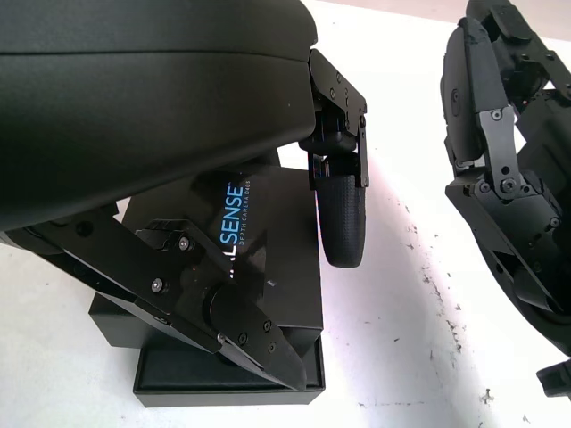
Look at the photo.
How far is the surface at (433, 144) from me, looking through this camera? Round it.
The range from the camera to the surface at (433, 144) is 0.36m.
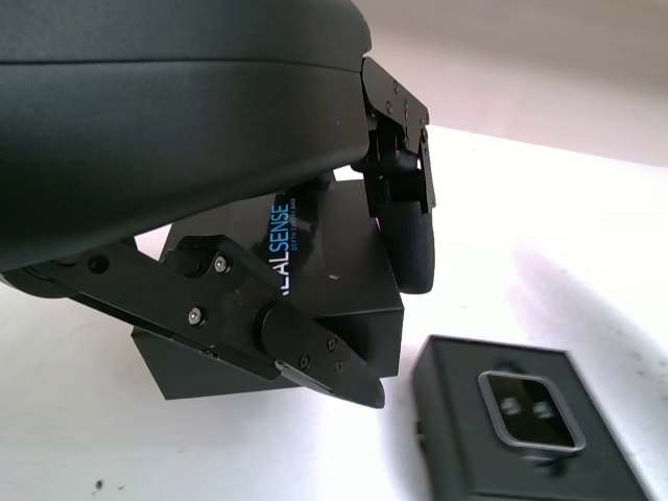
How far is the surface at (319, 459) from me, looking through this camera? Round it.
The range from the camera to the surface at (319, 459) is 0.20m.
